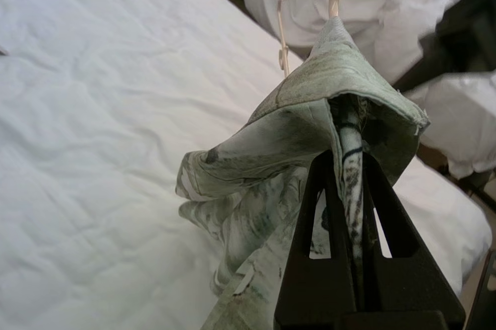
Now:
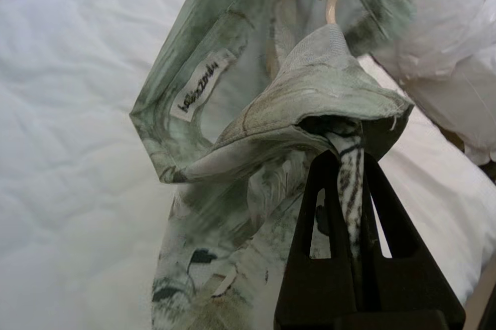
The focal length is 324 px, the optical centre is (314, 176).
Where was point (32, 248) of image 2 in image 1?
[68, 303]
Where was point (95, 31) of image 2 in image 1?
[103, 106]
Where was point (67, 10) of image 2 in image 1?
[79, 92]
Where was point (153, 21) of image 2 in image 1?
[151, 90]
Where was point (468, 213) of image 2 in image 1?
[445, 230]
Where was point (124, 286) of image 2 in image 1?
[147, 327]
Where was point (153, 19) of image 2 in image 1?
[151, 89]
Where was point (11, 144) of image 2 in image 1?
[44, 216]
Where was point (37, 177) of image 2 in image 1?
[67, 242]
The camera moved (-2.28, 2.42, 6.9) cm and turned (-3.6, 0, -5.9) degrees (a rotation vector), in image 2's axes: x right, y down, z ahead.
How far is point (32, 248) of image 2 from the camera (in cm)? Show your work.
In image 1: (68, 303)
Lens distortion: small
With the camera's turn undone = (68, 303) rotated by (3.6, 0, 5.9) degrees = (62, 255)
Shift in x = 62 - 32 = 30 px
Pixels from centre = 62 - 314 = -252 px
Depth = (focal length * move right - pixels from centre * move ahead) / shift = (324 * (-2.28) - (-252) * 6.9) / 30 = (-738.72 - (-1738.8)) / 30 = 1000.08 / 30 = 33.3 cm
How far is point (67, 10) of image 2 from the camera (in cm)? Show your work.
In image 1: (79, 92)
Lens distortion: small
With the camera's turn undone = (79, 92) rotated by (3.6, 0, 5.9) degrees = (85, 45)
Shift in y = 45 - 10 = 35 px
Pixels from centre = 45 - 176 = -131 px
Depth = (focal length * move down - pixels from centre * move ahead) / shift = (324 * 2.42 - (-131) * 6.9) / 35 = (784.08 - (-903.9)) / 35 = 1687.98 / 35 = 48.2 cm
